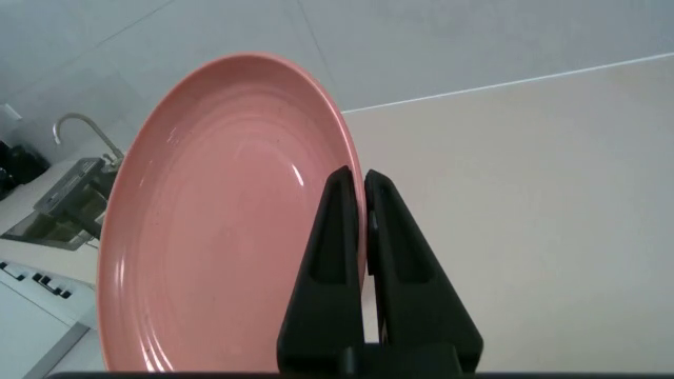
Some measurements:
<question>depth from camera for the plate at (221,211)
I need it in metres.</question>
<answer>0.169 m</answer>
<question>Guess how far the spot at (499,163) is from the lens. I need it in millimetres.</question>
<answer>494 mm</answer>
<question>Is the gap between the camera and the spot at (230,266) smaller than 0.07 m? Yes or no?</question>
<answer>no</answer>
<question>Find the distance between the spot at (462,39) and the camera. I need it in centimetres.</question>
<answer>64.5 cm</answer>
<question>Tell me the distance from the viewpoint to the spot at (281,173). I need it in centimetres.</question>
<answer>15.3 cm</answer>
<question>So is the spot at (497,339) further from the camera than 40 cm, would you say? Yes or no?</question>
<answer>no</answer>
